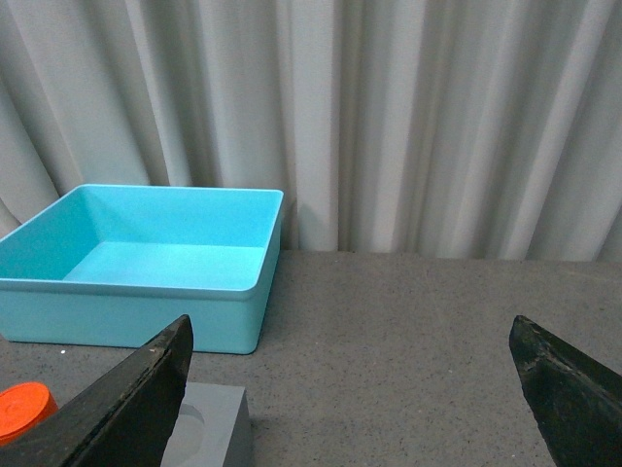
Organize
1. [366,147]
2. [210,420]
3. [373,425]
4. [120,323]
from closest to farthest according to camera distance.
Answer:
[210,420] < [373,425] < [120,323] < [366,147]

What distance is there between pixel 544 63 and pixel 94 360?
0.658 meters

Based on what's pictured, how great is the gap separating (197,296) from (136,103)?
329 millimetres

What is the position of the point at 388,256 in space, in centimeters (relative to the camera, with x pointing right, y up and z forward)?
(12.0, -2.8, 60.7)

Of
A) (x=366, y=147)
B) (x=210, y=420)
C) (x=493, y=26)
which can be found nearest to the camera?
(x=210, y=420)

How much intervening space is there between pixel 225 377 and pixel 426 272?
0.320m

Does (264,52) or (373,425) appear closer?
(373,425)

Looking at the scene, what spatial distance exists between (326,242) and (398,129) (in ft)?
0.668

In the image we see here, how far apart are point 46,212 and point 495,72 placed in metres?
0.618

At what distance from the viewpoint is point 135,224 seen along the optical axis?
0.613m

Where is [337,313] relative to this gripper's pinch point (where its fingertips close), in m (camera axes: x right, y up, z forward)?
(0.025, -0.073, 0.391)

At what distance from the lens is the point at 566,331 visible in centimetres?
46.7

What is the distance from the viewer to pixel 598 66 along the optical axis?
496mm

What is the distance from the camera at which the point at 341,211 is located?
0.615 metres

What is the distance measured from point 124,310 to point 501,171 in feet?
1.763

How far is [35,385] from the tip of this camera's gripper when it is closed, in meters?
0.318

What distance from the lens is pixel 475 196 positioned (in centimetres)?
57.5

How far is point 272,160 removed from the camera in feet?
1.924

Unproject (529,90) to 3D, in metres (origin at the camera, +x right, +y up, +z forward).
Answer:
(0.295, 0.200, 0.520)

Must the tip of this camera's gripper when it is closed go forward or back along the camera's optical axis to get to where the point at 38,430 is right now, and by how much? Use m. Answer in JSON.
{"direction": "back", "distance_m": 0.038}

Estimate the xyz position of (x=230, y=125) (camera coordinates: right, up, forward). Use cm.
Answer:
(-11.3, 15.9, 54.1)

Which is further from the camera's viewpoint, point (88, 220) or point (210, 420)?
point (88, 220)

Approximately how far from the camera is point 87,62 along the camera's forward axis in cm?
49.1

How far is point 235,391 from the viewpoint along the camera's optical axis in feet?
0.990

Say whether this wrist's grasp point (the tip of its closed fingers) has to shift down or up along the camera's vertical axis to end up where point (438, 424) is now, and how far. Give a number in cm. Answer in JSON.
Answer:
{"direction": "down", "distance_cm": 15.2}

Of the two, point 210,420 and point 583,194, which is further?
point 583,194

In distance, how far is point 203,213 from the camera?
597mm
